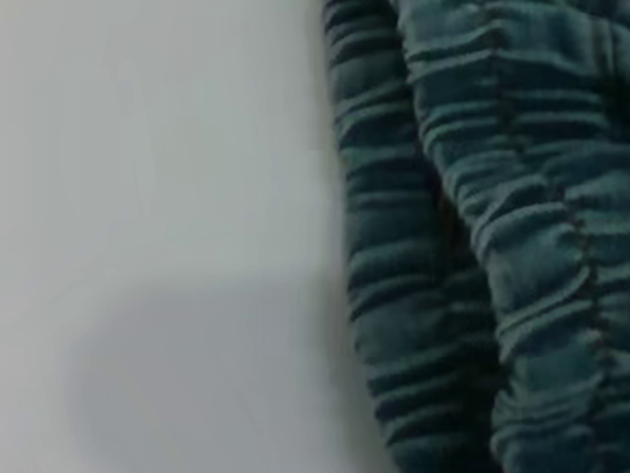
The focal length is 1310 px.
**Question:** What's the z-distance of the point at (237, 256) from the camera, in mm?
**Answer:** around 235 millimeters

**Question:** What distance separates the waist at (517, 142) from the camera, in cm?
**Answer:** around 22.8 centimeters

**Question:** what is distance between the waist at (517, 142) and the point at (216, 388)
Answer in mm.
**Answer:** around 67 millimeters

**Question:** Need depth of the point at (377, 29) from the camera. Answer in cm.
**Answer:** around 25.1 centimeters

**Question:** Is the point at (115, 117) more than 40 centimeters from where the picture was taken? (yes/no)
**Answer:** no

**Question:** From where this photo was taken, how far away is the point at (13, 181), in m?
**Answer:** around 0.239 meters

